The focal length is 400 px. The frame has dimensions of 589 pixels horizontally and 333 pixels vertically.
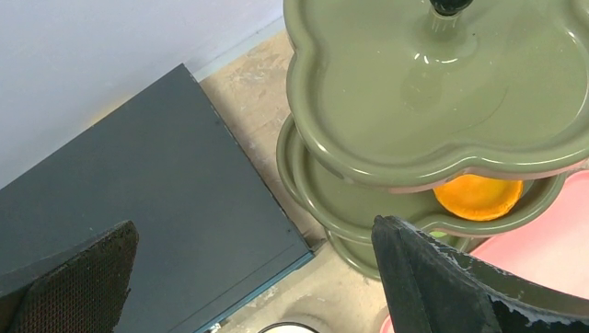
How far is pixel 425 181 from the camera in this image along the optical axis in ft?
0.688

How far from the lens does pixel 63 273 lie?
0.093m

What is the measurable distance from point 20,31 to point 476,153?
1.408ft

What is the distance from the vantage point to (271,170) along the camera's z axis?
1.600ft

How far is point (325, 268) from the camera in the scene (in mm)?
450

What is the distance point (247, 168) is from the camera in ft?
1.467

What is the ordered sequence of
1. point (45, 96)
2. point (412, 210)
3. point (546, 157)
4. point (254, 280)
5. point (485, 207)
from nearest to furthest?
point (546, 157), point (485, 207), point (412, 210), point (254, 280), point (45, 96)

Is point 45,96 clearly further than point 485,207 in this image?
Yes

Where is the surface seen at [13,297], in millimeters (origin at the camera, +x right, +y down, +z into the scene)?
(-56, 26, 76)

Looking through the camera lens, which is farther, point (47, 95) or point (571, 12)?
point (47, 95)

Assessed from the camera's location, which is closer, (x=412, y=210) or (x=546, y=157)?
(x=546, y=157)

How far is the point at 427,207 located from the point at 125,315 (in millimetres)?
334

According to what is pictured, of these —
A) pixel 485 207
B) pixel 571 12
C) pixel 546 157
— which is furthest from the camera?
pixel 485 207

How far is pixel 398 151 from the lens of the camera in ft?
0.730

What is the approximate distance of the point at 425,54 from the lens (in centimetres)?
23.6

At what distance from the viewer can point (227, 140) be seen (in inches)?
18.09

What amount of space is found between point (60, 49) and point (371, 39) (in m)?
0.356

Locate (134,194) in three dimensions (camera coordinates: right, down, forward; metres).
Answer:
(-0.187, 0.033, 0.458)

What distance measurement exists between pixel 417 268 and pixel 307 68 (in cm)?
15.5

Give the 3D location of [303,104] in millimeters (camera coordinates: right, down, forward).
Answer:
(5, -36, 228)

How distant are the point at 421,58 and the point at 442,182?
7.7 cm

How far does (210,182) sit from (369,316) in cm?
22.8

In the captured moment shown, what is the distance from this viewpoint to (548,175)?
206 mm
